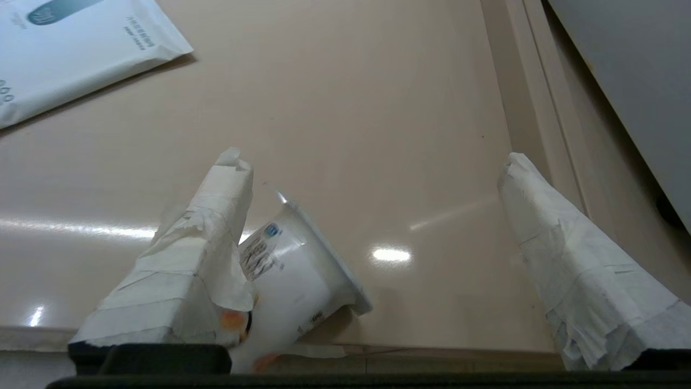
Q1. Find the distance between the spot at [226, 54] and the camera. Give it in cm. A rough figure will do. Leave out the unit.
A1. 23

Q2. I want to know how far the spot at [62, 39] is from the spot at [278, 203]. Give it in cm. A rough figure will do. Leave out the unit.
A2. 17

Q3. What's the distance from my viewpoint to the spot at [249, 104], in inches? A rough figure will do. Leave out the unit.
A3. 9

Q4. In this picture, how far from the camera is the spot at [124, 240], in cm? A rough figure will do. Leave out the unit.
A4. 17

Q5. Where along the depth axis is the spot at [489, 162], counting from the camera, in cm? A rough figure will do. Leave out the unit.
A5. 22

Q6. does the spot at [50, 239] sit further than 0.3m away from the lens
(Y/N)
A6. N

